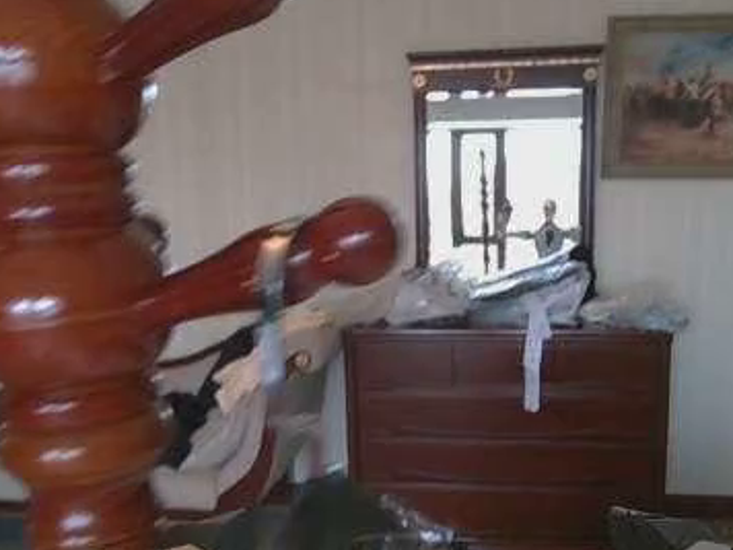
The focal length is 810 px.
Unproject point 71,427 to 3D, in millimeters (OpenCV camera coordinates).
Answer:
(-117, 60, 320)

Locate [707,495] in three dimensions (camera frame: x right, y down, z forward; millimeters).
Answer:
(1439, 928, 3316)

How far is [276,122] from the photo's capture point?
11.297ft

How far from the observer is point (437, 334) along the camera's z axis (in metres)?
2.94

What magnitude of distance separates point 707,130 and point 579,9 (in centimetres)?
68.4

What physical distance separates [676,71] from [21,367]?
3250 mm

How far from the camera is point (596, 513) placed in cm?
289.9

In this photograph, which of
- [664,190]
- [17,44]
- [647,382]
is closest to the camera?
[17,44]

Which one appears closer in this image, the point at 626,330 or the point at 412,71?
the point at 626,330

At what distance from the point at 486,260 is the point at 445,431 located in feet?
2.47

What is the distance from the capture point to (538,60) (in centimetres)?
318.5

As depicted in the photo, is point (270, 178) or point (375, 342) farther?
point (270, 178)

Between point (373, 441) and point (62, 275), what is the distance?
278.8 cm

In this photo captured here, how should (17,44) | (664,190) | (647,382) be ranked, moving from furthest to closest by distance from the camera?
(664,190) → (647,382) → (17,44)

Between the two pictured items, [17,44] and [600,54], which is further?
[600,54]

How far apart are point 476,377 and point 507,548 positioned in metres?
0.67

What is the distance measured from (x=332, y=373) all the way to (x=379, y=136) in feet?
3.32

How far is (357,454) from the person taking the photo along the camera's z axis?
9.954 feet

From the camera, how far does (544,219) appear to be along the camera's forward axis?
327.0 centimetres

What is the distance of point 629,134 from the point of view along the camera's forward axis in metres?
3.22

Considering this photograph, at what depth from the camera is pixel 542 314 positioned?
111.93 inches

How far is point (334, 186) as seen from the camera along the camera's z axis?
343.4cm

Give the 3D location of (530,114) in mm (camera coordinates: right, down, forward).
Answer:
(646, -629, 3236)
